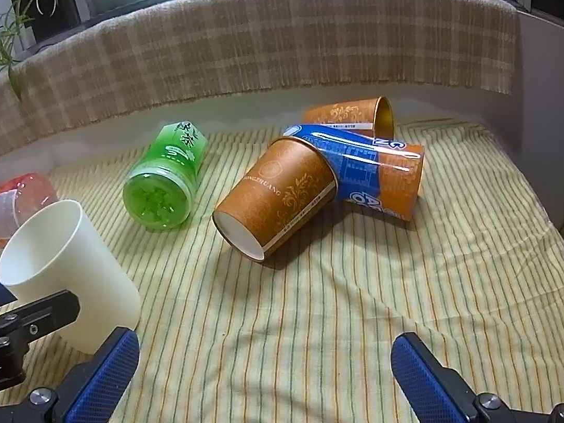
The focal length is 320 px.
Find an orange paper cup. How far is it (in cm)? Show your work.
Pixel: (290, 184)
Endpoints: (246, 173), (303, 223)
Size in pixels = sqrt((303 - 246)^2 + (223 - 173)^2) = 76 px
Actual size: about 5.6 cm
Distance = focal length * actual size / size in pixels = 320 * 5.6 / 76 = 23.6 cm
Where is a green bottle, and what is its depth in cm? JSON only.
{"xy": [160, 186], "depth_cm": 26.1}
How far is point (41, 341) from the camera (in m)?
0.221
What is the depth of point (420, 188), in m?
0.284
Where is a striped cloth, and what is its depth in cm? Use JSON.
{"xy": [264, 413], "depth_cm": 17.1}
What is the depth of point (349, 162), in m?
0.242
